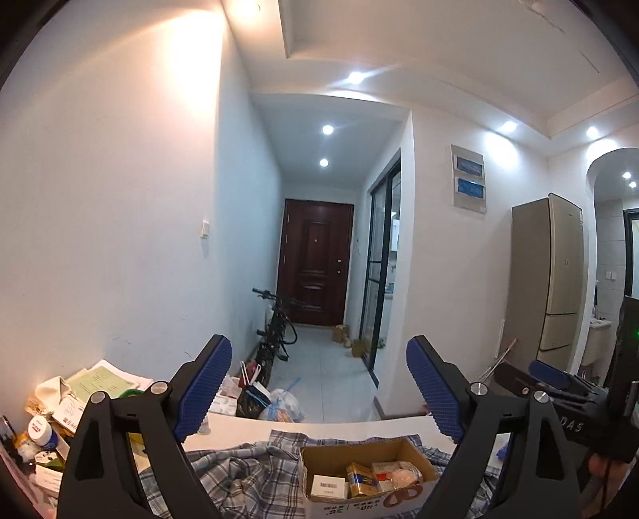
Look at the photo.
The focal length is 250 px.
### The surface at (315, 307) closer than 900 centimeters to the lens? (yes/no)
yes

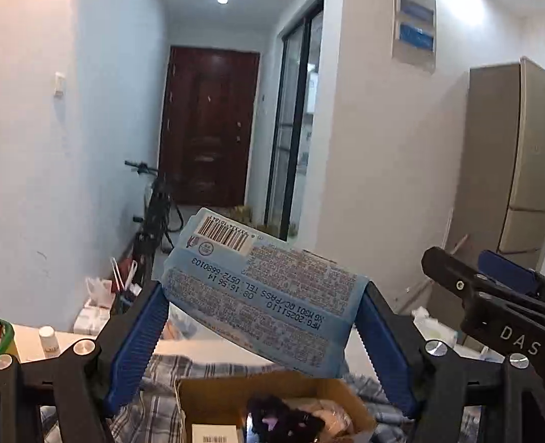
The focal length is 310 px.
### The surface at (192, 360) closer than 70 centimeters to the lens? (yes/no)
yes

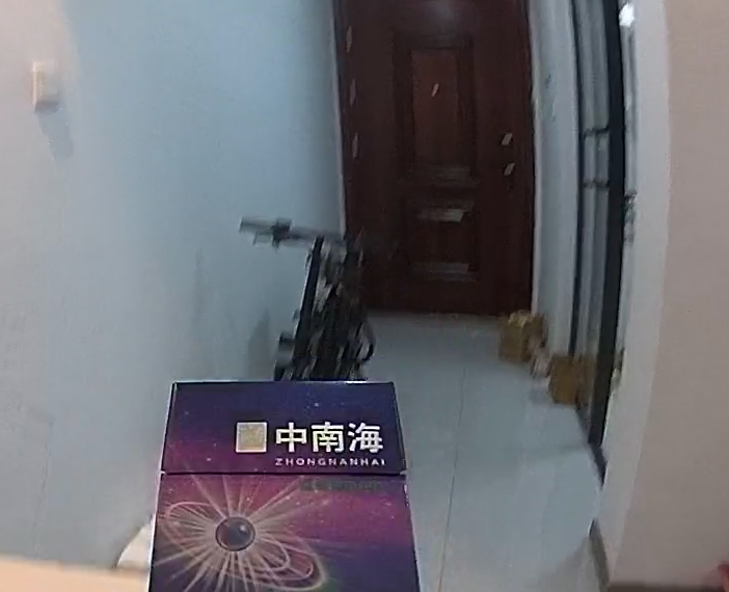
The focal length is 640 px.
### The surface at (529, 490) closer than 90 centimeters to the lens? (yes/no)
no

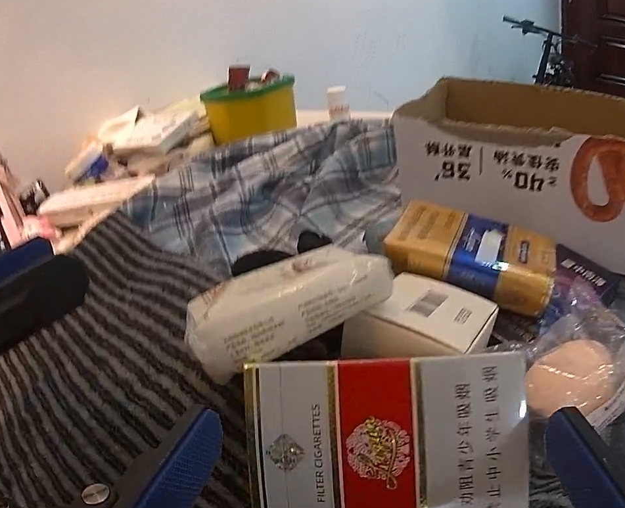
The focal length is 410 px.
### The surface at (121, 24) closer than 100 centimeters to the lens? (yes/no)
yes

